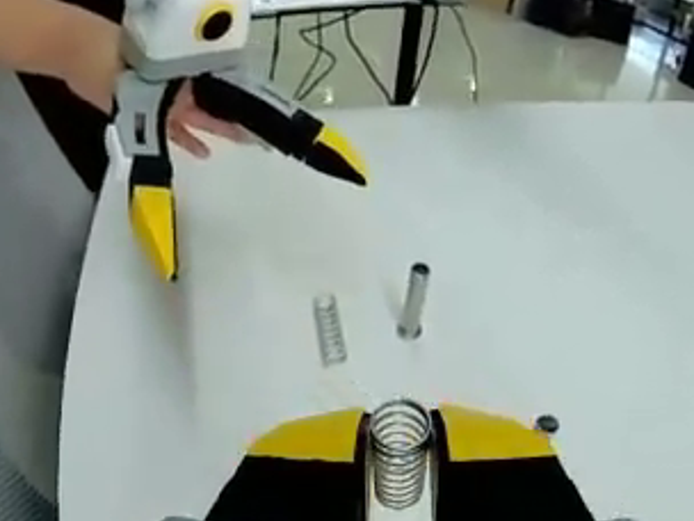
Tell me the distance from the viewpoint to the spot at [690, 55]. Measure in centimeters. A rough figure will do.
350 centimeters
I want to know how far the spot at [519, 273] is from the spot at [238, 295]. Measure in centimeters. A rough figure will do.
22 centimeters
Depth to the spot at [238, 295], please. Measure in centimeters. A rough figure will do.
34 centimeters
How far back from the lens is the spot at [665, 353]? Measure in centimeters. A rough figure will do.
30 centimeters
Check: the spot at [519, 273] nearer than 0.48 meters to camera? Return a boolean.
true
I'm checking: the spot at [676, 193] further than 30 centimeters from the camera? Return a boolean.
true
